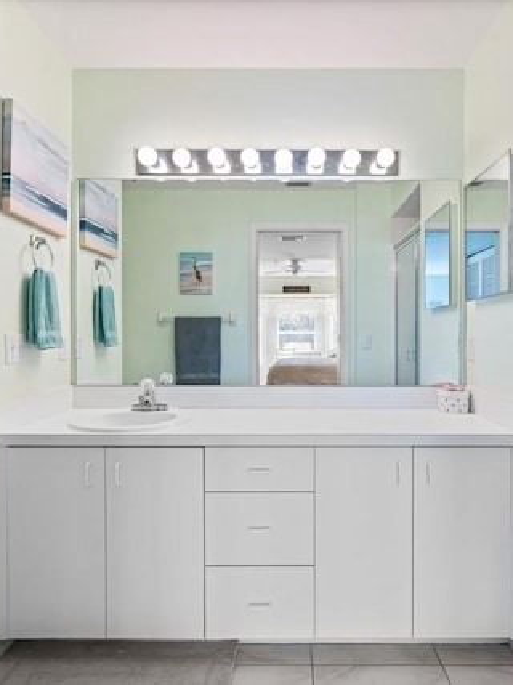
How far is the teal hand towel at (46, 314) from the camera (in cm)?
229.9
